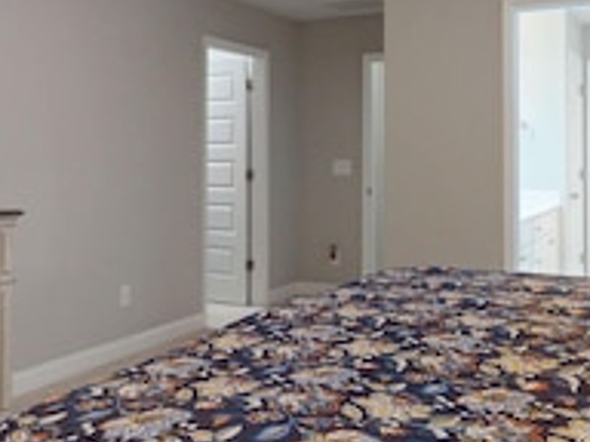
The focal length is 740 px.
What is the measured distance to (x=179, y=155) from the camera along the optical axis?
16.2 ft

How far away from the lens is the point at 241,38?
539 cm

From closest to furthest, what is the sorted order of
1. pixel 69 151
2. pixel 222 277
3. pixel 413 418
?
1. pixel 413 418
2. pixel 69 151
3. pixel 222 277

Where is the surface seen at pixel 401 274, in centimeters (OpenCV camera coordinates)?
(37, 17, 258)

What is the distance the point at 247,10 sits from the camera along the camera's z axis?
5474 millimetres

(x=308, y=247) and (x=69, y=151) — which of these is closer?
(x=69, y=151)

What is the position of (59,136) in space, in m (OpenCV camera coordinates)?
(-1.23, -0.47, 4.00)

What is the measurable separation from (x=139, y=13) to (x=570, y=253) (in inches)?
147

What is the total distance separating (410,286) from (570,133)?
4.13 meters

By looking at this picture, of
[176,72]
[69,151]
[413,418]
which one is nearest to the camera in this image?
[413,418]

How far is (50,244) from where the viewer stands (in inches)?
158

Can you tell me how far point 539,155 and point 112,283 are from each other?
343cm

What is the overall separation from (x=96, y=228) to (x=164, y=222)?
2.01 feet

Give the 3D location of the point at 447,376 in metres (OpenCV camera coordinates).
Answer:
(0.29, 0.28, 1.40)

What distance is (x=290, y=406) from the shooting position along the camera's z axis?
1.23m

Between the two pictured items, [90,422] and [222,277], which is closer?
[90,422]

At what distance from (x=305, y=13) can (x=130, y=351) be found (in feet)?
9.48

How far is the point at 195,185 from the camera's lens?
201 inches

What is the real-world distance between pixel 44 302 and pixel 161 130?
4.34ft

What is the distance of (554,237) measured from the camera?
5407 millimetres

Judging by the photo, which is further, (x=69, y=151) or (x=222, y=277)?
(x=222, y=277)

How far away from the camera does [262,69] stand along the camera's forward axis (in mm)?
5723

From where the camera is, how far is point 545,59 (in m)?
5.58
